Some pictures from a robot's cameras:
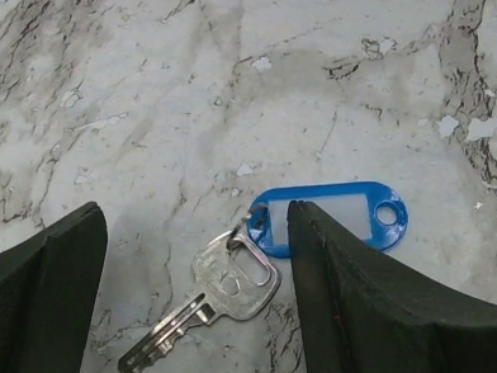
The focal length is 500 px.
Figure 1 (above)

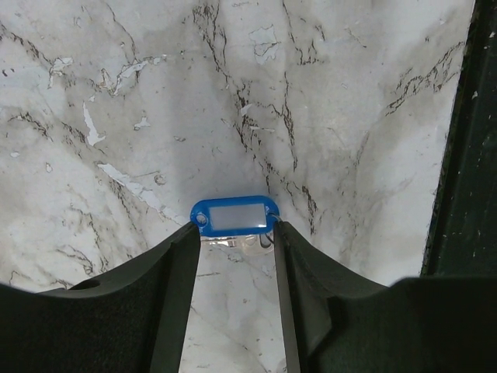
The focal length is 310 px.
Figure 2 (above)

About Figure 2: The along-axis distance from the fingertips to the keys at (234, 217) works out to 0.012 m.
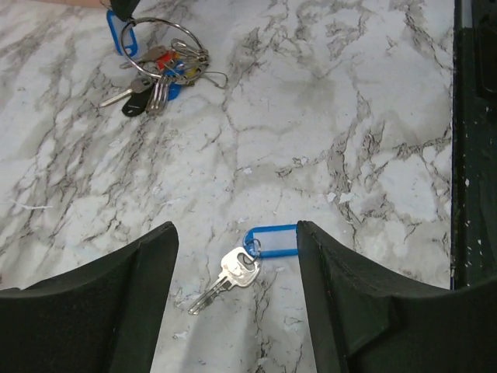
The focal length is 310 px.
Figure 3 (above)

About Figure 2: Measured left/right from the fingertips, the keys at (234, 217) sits 0.002 m left.
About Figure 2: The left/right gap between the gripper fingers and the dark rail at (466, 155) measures 0.115 m right.
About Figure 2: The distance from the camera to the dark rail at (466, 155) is 0.151 m.
